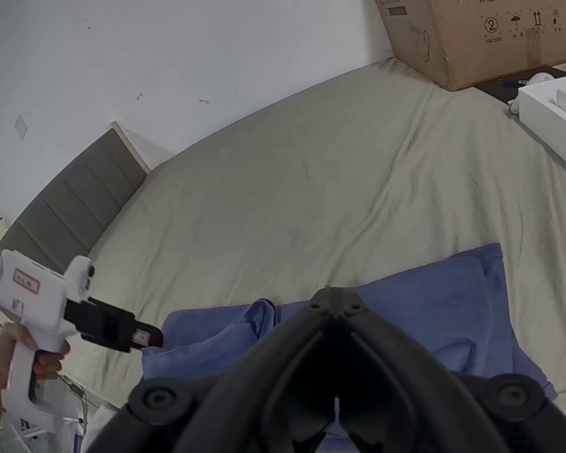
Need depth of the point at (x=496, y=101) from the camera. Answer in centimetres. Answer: It's 35.0 centimetres away.
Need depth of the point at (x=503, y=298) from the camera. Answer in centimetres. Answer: It's 15.6 centimetres away.
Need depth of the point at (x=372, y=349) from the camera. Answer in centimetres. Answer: It's 7.0 centimetres away.
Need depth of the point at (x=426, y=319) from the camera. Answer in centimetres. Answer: It's 18.5 centimetres away.
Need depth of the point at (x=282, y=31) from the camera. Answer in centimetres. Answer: It's 90.2 centimetres away.
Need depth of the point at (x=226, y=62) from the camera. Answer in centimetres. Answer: It's 103.1 centimetres away.
